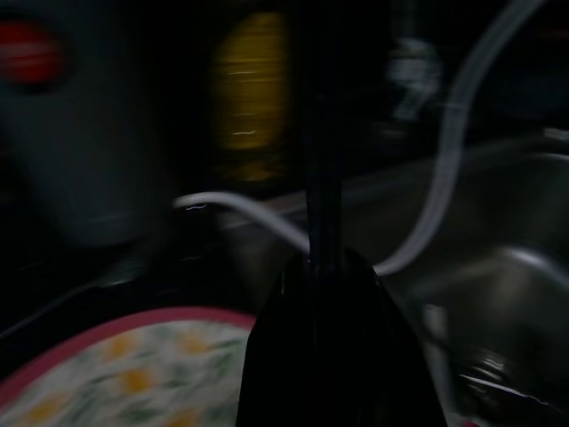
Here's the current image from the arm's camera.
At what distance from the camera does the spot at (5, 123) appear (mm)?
The camera is 236 millimetres from the spot at (5, 123).
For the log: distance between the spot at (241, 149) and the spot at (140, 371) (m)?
Best guess: 0.238 metres.
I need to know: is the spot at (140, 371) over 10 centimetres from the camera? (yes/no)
Yes.
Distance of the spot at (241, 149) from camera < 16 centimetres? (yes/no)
No.
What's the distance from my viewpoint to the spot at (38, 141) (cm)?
Somewhere near 24.1 centimetres.
